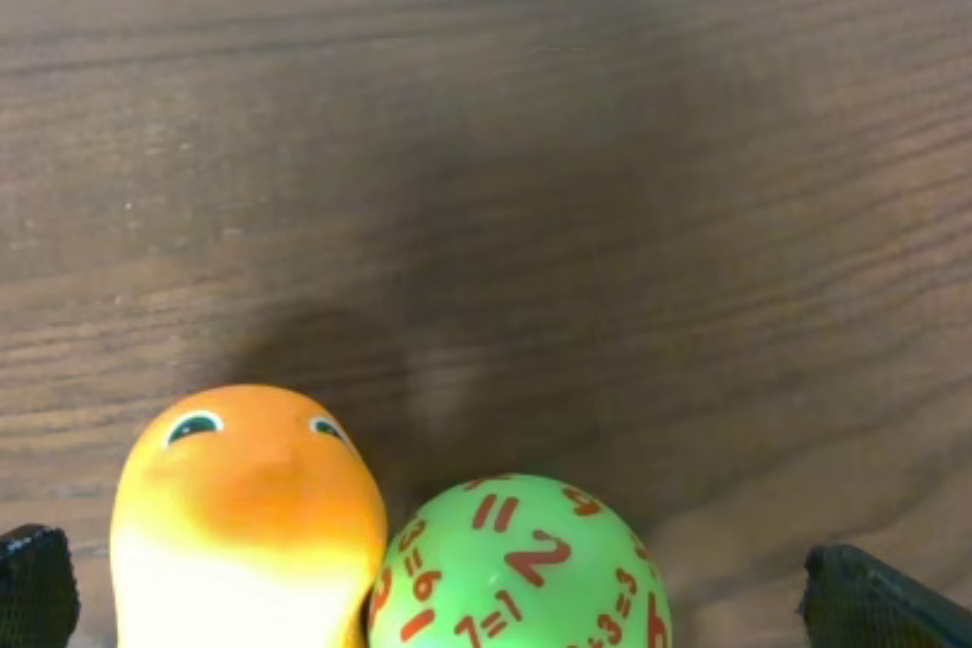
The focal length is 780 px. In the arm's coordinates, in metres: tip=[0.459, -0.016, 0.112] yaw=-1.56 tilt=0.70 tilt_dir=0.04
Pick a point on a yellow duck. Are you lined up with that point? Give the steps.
Yellow duck: at (250, 512)
Going straight down, the gripper lands at: (442, 572)
Offset right in the image ≈ -0.038 m
Offset up in the image ≈ 0.011 m
Image right, in the arm's axes = (cos(yaw), sin(yaw)) = (cos(-1.56), sin(-1.56)) = (0.011, -1.000)
Image up, in the arm's axes = (-sin(yaw), cos(yaw)) = (1.000, 0.011)
Move = offset right × image right + offset up × image up = -0.038 × (0.011, -1.000) + 0.011 × (1.000, 0.011) = (0.011, 0.038) m
Goal = tip + move = (0.459, -0.016) + (0.011, 0.038) = (0.470, 0.022) m
Length of the move = √(0.011² + 0.038²) = 0.040 m
Lined up (within 0.02 m)? 0.040 ≥ 0.02, so no
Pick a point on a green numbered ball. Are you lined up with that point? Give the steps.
Green numbered ball: at (522, 642)
Going straight down, the gripper lands at: (442, 572)
Offset right in the image ≈ 0.015 m
Offset up in the image ≈ -0.011 m
Image right, in the arm's axes = (cos(yaw), sin(yaw)) = (cos(-1.56), sin(-1.56)) = (0.011, -1.000)
Image up, in the arm's axes = (-sin(yaw), cos(yaw)) = (1.000, 0.011)
Move = offset right × image right + offset up × image up = 0.015 × (0.011, -1.000) + (-0.011) × (1.000, 0.011) = (-0.011, -0.015) m
Goal = tip + move = (0.459, -0.016) + (-0.011, -0.015) = (0.448, -0.031) m
Length of the move = √((-0.011)² + (-0.015)²) = 0.019 m
Lined up (within 0.02 m)? 0.019 < 0.02, so yes
